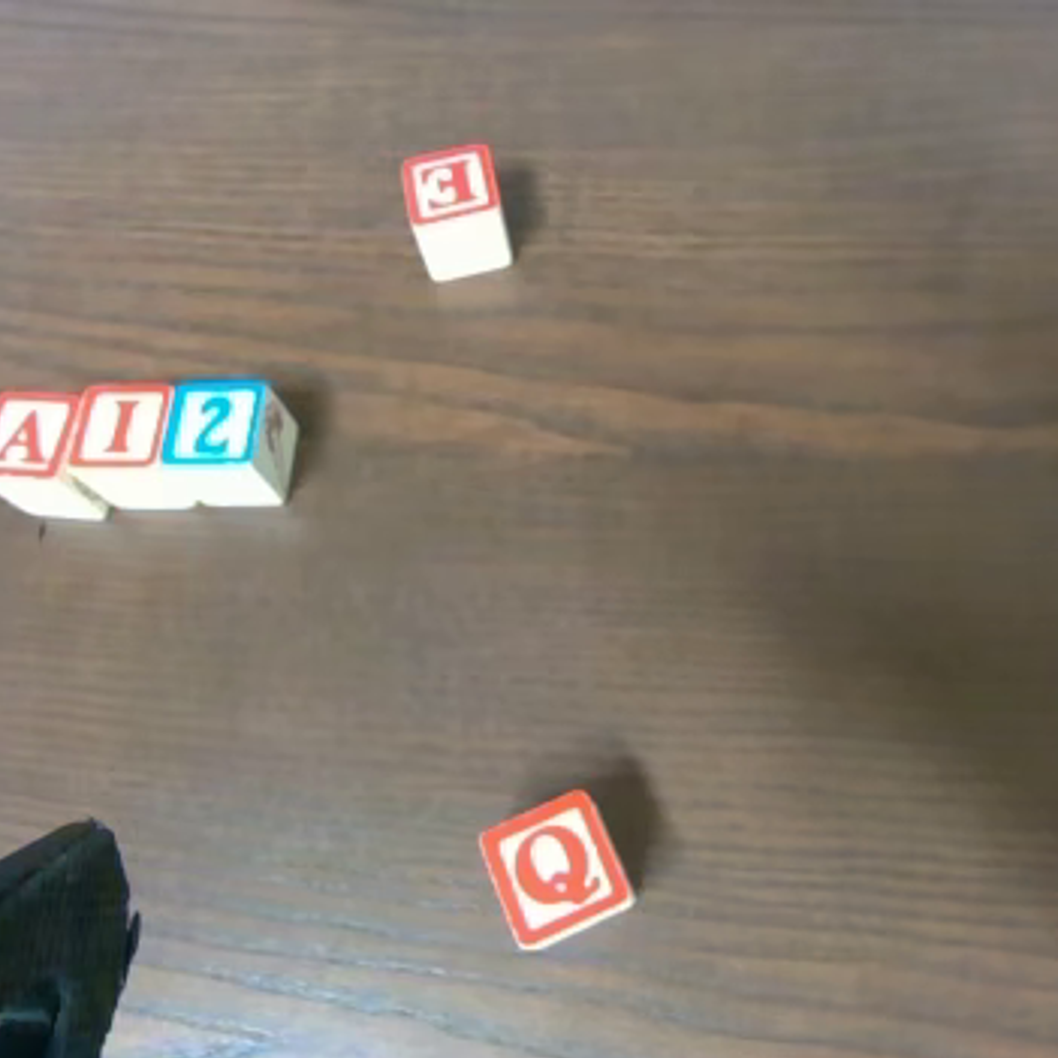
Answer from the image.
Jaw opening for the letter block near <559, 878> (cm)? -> 3.0 centimeters
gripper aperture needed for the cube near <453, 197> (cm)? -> 3.0 centimeters
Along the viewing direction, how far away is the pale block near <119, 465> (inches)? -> 11.7 inches
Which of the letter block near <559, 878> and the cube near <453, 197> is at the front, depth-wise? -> the letter block
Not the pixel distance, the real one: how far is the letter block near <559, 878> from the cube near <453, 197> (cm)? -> 21.7 centimeters
